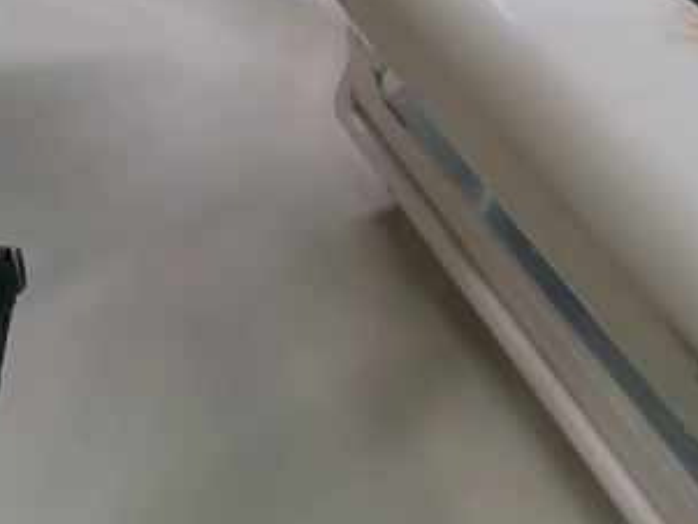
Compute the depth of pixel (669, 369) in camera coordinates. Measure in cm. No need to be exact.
Around 8 cm.
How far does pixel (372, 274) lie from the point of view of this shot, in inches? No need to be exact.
The camera is 11 in from pixel (372, 274).
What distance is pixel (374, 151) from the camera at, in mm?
Close to 275 mm.
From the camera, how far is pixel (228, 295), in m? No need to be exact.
Around 0.25 m.
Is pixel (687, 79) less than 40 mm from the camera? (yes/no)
no
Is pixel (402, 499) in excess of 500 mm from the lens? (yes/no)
no
